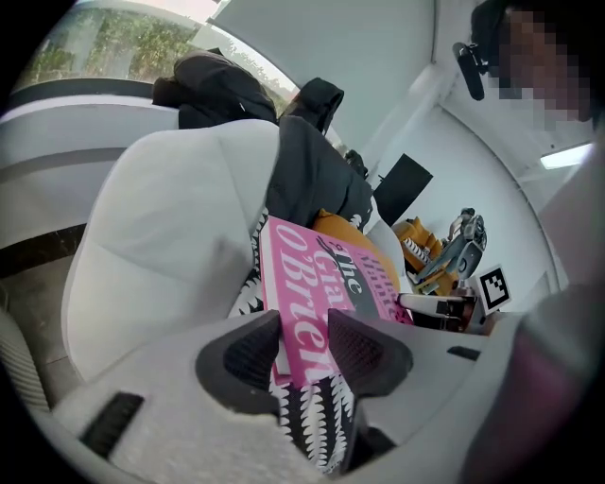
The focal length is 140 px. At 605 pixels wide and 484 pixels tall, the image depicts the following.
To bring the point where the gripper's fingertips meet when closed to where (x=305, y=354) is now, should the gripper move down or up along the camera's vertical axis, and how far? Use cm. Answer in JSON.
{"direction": "down", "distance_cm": 2.8}

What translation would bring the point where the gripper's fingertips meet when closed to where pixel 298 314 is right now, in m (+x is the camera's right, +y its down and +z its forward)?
(-0.011, 0.001, -0.010)

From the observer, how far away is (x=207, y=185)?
0.556 ft

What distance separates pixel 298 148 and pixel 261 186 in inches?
5.15

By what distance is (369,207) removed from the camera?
1.703 feet

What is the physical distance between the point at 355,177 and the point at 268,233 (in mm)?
468

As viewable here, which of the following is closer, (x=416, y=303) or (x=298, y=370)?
(x=298, y=370)

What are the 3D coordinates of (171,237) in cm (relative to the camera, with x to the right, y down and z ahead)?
(-14.3, -0.4, 12.5)

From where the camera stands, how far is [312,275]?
0.124 m

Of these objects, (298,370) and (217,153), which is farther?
(217,153)

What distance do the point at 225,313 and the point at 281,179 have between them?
0.274 metres

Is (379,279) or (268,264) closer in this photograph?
(268,264)

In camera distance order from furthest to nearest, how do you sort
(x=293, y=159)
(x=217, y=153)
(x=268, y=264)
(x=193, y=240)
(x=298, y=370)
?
(x=293, y=159) > (x=217, y=153) > (x=193, y=240) > (x=268, y=264) > (x=298, y=370)

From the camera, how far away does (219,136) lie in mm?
194

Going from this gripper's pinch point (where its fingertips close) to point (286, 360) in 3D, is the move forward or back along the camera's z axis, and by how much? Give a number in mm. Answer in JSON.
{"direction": "back", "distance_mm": 29}

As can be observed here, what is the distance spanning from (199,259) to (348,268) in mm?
174

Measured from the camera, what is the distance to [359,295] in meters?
0.140

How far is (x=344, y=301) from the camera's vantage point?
126 millimetres

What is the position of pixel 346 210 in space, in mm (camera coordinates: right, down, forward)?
(160, -113, 494)

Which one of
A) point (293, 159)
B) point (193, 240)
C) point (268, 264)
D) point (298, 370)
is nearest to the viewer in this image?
point (298, 370)

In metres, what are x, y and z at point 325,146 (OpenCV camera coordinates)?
(0.065, -0.265, 0.348)

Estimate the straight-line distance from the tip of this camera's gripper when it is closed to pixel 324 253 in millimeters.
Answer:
56

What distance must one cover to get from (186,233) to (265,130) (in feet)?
0.865

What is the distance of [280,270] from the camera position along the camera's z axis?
0.112m

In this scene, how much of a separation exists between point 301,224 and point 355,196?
10.89 inches

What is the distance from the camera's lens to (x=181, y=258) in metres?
0.131

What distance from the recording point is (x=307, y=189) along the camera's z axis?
0.345 metres
